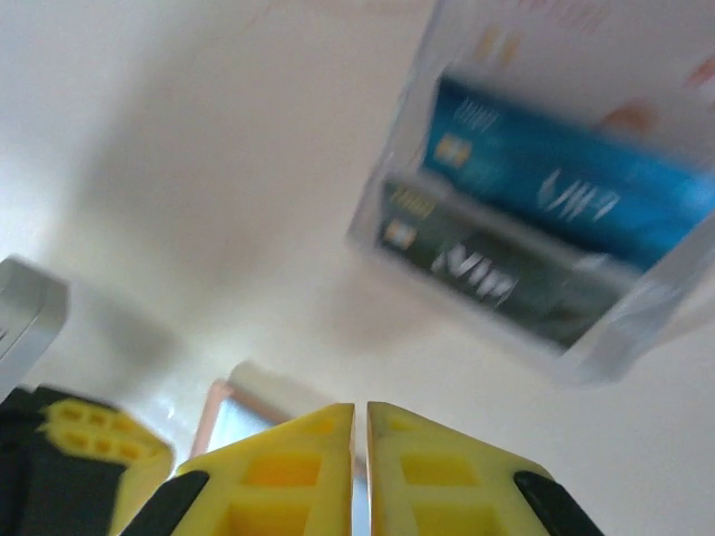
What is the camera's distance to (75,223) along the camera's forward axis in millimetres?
291

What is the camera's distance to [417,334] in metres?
0.206

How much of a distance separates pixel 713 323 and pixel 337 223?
0.158m

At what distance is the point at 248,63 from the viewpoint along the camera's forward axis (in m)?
0.230

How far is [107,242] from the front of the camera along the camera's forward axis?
0.280 metres

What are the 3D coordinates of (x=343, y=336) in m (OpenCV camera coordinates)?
(-0.006, 0.034, 0.221)

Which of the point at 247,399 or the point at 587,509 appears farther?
the point at 247,399

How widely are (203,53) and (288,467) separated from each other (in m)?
0.238

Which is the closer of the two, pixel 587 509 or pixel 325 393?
pixel 587 509

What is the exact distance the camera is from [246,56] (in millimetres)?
230

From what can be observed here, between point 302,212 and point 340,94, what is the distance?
6.0 centimetres

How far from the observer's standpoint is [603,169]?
12.8 centimetres

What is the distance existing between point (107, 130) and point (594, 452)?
0.316 meters

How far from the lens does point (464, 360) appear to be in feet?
0.650

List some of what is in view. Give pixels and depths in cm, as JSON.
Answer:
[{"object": "credit cards", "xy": [536, 223], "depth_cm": 14.3}]

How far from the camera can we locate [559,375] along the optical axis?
18.3 centimetres

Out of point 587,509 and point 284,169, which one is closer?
point 587,509

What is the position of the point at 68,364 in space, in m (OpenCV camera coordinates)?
(-0.201, 0.068, 0.305)
